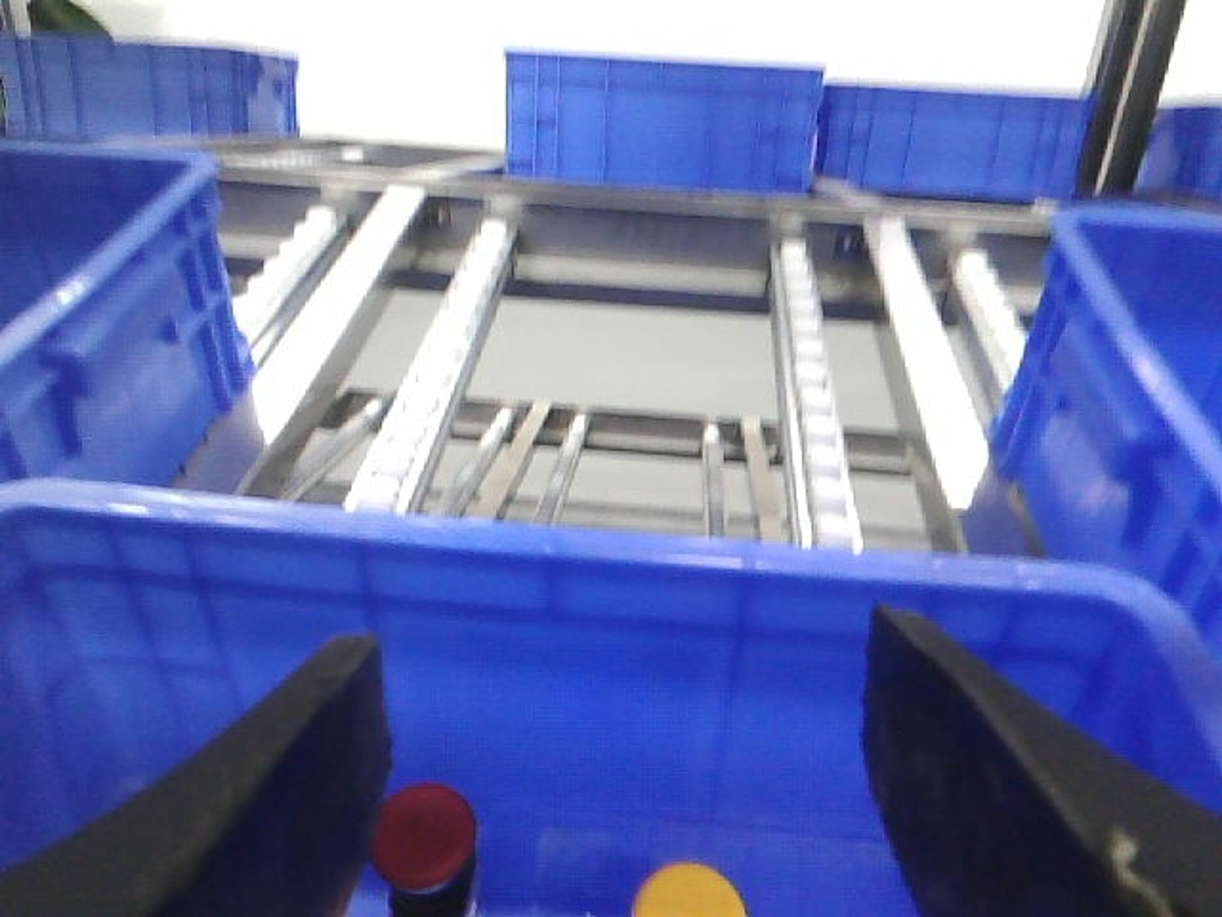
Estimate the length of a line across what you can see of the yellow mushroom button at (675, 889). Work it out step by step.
Physical size ≈ 3.2 cm
Edges: (640, 889), (736, 889)
Size in pixels = 736 − 640 = 96 px
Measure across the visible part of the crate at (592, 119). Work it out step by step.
Physical size ≈ 37.0 cm
Edges: (509, 115), (814, 133)
Size in pixels = √((814 − 509)² + (133 − 115)²) = 306 px
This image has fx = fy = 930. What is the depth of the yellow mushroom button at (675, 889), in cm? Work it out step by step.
Depth = focal length × physical size / size in pixels = 930 × 3.2 / 96 = 31.0 cm
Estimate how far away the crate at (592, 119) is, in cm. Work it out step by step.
Depth = focal length × physical size / size in pixels = 930 × 37.0 / 306 = 112.5 cm
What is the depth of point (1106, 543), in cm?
46.1
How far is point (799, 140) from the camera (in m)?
1.135
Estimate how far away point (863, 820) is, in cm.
39.6
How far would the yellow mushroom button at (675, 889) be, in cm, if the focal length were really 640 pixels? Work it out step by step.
Depth = focal length × physical size / size in pixels = 640 × 3.2 / 96 = 21.3 cm
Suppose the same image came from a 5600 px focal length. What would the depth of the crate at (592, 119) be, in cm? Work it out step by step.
Depth = focal length × physical size / size in pixels = 5600 × 37.0 / 306 = 677.1 cm
